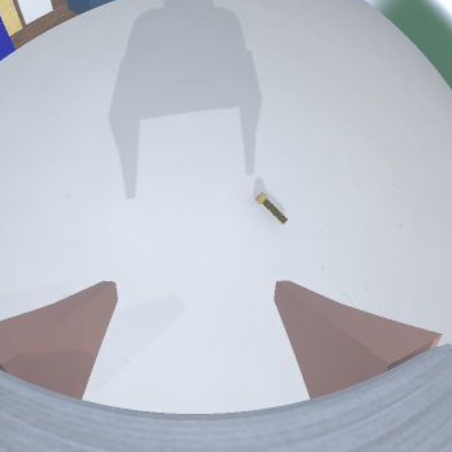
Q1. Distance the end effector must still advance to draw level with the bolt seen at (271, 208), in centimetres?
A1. 5.7 cm.

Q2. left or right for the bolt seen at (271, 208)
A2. My answer: right.

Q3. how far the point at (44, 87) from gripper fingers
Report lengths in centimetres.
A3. About 20.0 cm.

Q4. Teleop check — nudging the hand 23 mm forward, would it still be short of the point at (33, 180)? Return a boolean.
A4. True

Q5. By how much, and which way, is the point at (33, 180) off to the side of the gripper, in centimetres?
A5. Around 11.0 cm to the left.

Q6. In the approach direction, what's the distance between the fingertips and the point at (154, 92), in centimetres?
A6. 8.9 cm in the pointing direction.

